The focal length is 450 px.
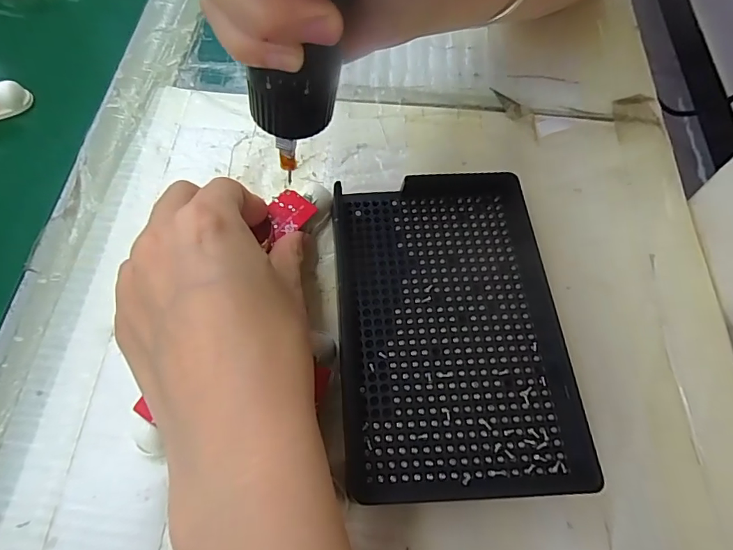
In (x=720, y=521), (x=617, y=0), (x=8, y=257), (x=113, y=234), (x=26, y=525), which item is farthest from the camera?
(x=8, y=257)

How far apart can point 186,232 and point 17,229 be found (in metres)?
0.41

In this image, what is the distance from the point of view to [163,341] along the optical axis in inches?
5.63

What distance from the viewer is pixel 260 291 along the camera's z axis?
147 mm

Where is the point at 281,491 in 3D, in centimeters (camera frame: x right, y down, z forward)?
(-2.2, 5.6, 12.2)

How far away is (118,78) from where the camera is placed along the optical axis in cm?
26.7

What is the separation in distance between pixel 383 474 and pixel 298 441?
0.216 ft

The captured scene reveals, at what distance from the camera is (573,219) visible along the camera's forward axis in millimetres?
249

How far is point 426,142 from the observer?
264 mm

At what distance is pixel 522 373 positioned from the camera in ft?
0.66

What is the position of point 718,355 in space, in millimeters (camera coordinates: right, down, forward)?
(164, 36, 231)

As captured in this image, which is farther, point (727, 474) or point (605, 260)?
point (605, 260)

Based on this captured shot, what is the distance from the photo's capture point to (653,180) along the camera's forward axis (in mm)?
262

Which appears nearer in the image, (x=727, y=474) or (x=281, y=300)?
(x=281, y=300)

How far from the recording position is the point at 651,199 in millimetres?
257

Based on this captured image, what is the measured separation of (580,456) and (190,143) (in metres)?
0.24

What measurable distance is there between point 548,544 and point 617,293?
4.61 inches

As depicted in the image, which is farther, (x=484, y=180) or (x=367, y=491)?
(x=484, y=180)

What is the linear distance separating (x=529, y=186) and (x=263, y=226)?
14.7cm

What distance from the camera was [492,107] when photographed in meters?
0.28

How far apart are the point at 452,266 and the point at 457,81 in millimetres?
130

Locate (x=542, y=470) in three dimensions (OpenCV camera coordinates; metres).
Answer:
(0.066, 0.073, 0.187)

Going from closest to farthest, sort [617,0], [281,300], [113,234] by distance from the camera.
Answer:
1. [281,300]
2. [113,234]
3. [617,0]
